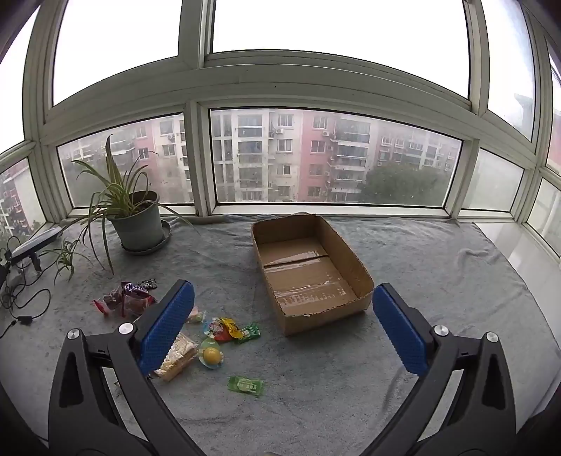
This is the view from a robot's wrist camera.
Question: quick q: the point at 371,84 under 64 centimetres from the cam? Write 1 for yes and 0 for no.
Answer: 1

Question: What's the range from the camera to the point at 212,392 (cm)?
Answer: That's 22.3 centimetres.

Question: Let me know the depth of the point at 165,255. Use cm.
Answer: That's 46.6 centimetres.

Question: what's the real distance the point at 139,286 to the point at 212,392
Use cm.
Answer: roughly 26.4 centimetres

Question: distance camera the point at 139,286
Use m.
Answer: Depth: 0.363 metres.

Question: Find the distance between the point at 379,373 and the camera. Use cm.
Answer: Roughly 24.8 centimetres.

